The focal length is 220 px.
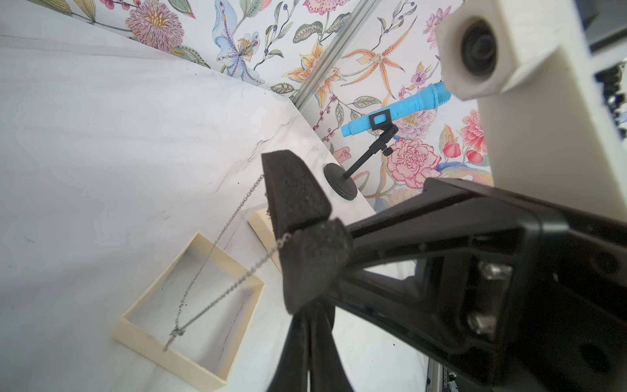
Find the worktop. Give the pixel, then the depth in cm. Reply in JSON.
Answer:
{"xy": [101, 136], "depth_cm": 24.2}

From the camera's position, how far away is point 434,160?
0.616 m

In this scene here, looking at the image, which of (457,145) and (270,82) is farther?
(270,82)

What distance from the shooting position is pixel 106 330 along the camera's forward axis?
157mm

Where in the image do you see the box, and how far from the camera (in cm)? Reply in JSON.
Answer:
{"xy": [169, 357], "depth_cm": 15.5}

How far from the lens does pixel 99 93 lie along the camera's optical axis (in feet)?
0.900

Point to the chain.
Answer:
(217,298)

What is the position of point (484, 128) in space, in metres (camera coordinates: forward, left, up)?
(0.090, -0.071, 0.024)

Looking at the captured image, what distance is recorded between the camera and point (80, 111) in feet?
0.800

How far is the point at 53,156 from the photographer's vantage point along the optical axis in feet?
0.658

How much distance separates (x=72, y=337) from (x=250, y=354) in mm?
130

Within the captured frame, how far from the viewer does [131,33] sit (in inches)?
15.36

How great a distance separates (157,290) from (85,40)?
14.12 inches

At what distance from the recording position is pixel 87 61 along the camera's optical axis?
0.291 meters

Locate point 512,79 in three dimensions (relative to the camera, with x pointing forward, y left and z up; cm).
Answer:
(6.2, -5.7, 2.9)

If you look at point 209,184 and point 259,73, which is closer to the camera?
point 209,184

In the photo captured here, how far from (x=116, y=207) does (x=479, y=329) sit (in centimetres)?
27.7

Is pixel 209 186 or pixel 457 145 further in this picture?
pixel 457 145

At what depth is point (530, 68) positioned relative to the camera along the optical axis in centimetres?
6.1

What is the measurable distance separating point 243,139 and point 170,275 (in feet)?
0.892
